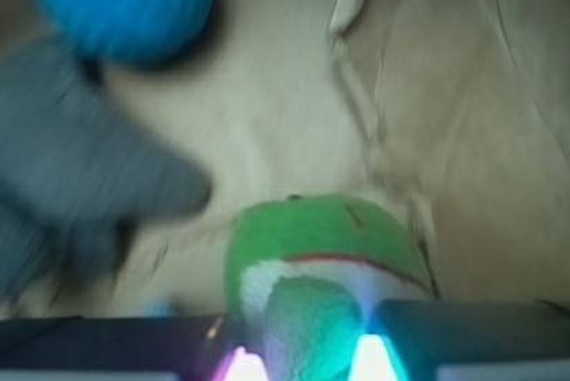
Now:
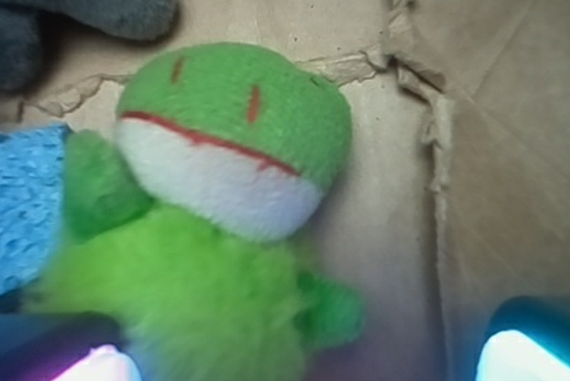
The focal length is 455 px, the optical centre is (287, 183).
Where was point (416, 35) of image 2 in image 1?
[390, 155]
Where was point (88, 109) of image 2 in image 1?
[163, 272]
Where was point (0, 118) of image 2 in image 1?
[98, 297]
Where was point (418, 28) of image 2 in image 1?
[390, 149]
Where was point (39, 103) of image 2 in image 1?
[124, 278]
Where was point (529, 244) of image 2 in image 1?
[512, 281]
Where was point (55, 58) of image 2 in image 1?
[126, 240]
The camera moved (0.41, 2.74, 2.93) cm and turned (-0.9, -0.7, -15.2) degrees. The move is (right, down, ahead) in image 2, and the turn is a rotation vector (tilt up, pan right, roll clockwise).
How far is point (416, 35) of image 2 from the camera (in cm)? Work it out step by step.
Same point in image 1: (390, 155)
Lens distortion: small
Corrected for the turn = (390, 155) rotated by (0.9, 0.7, 15.2) degrees = (401, 177)
Shift in y = 177 − 35 = 142 px
Pixels from centre = 177 − 183 = -6 px
Depth = (focal length × move down − pixels from centre × move ahead) / shift = (455 × 2.74 − (-6) × 2.93) / 142 = (1246.7 − (-17.58)) / 142 = 1264.28 / 142 = 8.9 cm
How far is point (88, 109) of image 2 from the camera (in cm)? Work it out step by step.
Same point in image 1: (163, 272)
Lens distortion: small
Corrected for the turn = (163, 272) rotated by (0.9, 0.7, 15.2) degrees = (151, 230)
Shift in y = 230 − 109 = 121 px
Pixels from centre = 230 − 183 = 47 px
Depth = (focal length × move down − pixels from centre × move ahead) / shift = (455 × 2.74 − 47 × 2.93) / 121 = (1246.7 − 137.71) / 121 = 1108.99 / 121 = 9.2 cm
